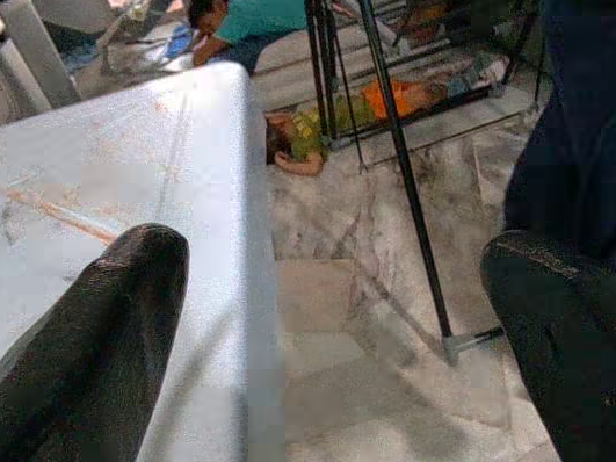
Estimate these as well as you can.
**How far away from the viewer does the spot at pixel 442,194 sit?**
Estimated at 112.7 cm.

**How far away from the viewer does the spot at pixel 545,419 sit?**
Estimated at 8.2 cm.

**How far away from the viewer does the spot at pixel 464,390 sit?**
Estimated at 78.8 cm.

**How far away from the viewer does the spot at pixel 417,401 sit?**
Estimated at 79.3 cm.

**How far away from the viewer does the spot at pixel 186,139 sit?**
Estimated at 26.0 cm.

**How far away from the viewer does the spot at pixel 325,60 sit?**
Estimated at 102.1 cm.

